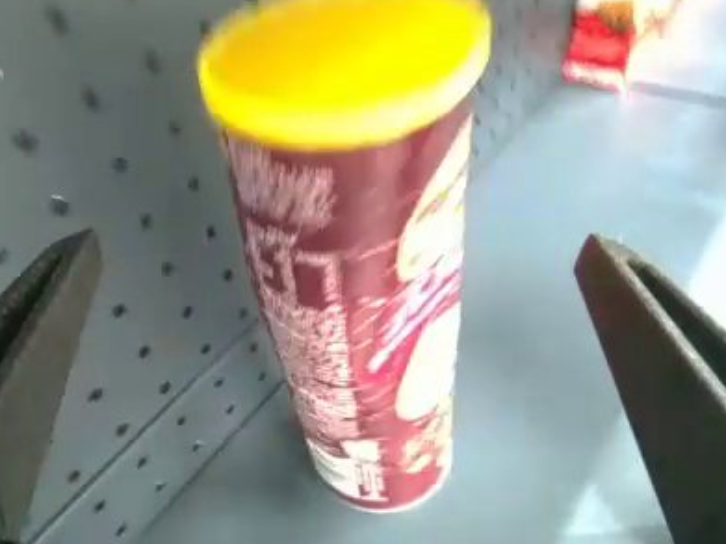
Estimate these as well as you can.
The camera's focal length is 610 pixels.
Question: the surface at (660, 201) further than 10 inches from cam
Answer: yes

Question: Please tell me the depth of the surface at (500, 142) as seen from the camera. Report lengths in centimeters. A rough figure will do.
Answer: about 46 centimeters

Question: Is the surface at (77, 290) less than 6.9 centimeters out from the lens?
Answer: no

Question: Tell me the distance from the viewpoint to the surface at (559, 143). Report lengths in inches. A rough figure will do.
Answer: about 19 inches

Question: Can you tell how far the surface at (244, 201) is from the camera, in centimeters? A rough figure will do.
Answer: about 15 centimeters

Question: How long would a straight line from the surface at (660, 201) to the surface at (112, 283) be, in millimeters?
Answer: about 373 millimeters

